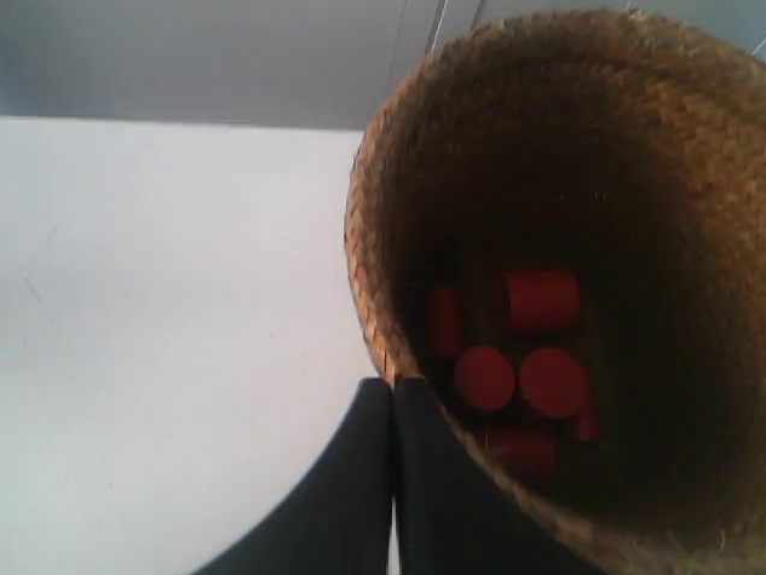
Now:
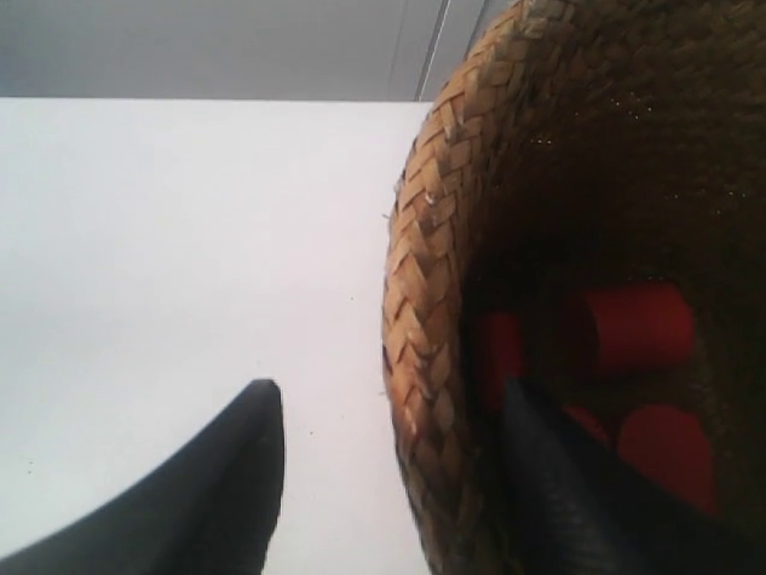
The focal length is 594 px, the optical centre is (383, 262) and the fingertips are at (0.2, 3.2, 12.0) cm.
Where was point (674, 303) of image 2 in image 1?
[567, 280]
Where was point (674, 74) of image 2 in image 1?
[535, 106]
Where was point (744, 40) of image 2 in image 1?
[573, 87]
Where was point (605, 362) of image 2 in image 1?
[515, 319]
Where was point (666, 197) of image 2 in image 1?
[554, 199]
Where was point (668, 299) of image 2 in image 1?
[563, 277]
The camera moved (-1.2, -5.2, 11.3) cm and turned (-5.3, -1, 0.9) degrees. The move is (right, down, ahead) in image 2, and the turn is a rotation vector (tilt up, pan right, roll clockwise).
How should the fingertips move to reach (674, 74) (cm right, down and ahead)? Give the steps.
In image 1: (535, 106)
Lens distortion: small
Corrected for the turn = (535, 106) rotated by (5.3, 1, -0.9) degrees = (548, 42)
Parallax in x = 548 - 674 = -126 px
Pixels from centre = 548 - 383 = 165 px
Depth = (focal length * move right - pixels from centre * move ahead) / parallax = (594 * (-1.2) - 165 * 11.3) / (-126) = (-712.8 - 1864.5) / (-126) = -2577.3 / (-126) = 20.5 cm
Right of the camera = (x - centre x) * depth / focal length = (674 - 383) * 20.5 / 594 = 10.0 cm
Down from the camera = (y - centre y) * depth / focal length = (74 - 262) * 20.5 / 594 = -6.5 cm
Offset = (right, down, depth) - fingertips = (10.0, -6.5, 20.5) - (0.2, 3.2, 12.0) = (9.8, -9.7, 8.5) cm
Between the fingers? no
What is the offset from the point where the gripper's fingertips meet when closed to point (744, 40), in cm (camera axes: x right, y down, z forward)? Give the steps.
In image 1: (573, 87)
Lens distortion: small
Corrected for the turn = (573, 87) rotated by (5.3, 1, -0.9) degrees = (588, 21)
Parallax in x = 588 - 744 = -156 px
Pixels from centre = 588 - 383 = 205 px
Depth = (focal length * move right - pixels from centre * move ahead) / parallax = (594 * (-1.2) - 205 * 11.3) / (-156) = (-712.8 - 2316.5) / (-156) = -3029.3 / (-156) = 19.4 cm
Right of the camera: about 11.6 cm
Down from the camera: about -7.2 cm
Offset = (right, down, depth) - fingertips = (11.6, -7.2, 19.4) - (0.2, 3.2, 12.0) = (11.4, -10.4, 7.4) cm
Between the fingers? no
